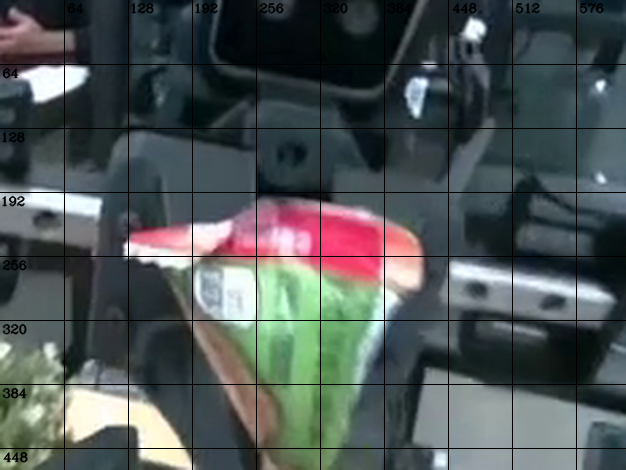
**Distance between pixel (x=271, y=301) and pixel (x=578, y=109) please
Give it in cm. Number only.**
369.1

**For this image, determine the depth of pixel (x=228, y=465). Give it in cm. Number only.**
14.4

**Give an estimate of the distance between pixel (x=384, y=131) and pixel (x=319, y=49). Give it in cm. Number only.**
2.7

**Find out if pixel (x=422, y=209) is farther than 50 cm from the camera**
no

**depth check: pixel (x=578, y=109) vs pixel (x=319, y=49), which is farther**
pixel (x=578, y=109)

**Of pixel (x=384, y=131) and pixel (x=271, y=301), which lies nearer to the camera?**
pixel (x=271, y=301)

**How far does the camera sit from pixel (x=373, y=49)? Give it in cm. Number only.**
21.1

